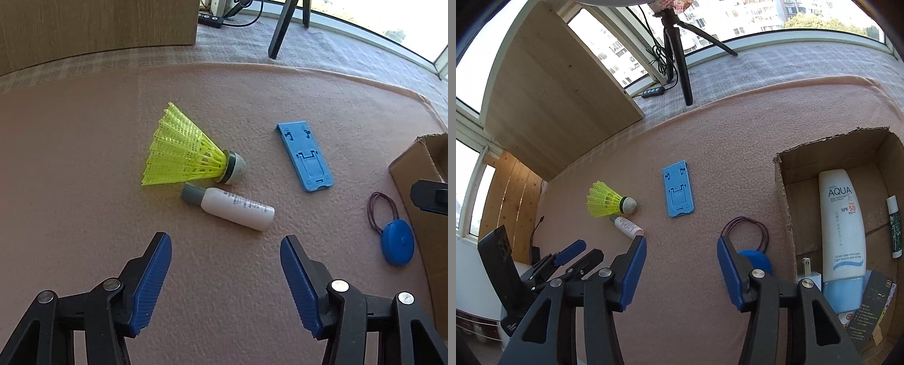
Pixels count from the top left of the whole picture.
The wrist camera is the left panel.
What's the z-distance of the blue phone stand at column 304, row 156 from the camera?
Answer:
22 cm
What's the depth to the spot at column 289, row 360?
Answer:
14 cm
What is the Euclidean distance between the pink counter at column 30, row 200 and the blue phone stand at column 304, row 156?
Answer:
26 cm
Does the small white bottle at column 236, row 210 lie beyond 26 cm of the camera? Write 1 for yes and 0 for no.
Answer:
0
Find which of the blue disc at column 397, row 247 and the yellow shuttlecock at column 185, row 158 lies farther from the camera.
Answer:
the blue disc
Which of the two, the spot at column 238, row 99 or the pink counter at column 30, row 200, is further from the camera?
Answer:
the spot at column 238, row 99
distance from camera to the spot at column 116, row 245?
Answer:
16 cm
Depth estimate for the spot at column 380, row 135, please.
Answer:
28 cm
